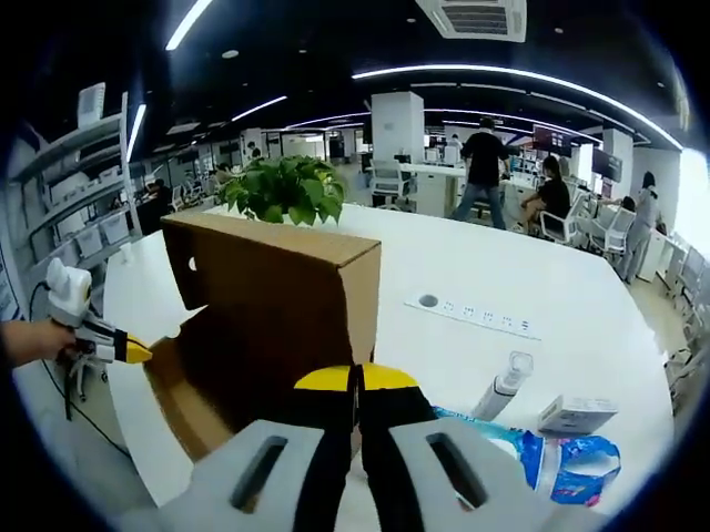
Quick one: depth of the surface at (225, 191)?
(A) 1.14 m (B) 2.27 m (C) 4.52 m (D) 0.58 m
(D)
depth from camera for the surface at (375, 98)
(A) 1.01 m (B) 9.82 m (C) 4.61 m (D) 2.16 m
(C)
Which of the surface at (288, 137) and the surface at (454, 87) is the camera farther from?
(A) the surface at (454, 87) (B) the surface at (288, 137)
(B)
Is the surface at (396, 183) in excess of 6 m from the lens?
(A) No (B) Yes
(A)
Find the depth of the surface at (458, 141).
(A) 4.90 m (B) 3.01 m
(A)
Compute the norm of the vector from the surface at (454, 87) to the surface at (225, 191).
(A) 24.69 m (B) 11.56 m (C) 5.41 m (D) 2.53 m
(C)
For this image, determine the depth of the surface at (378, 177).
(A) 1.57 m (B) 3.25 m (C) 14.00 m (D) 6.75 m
(B)
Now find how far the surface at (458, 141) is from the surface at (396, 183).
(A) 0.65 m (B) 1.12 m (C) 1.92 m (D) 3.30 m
(D)
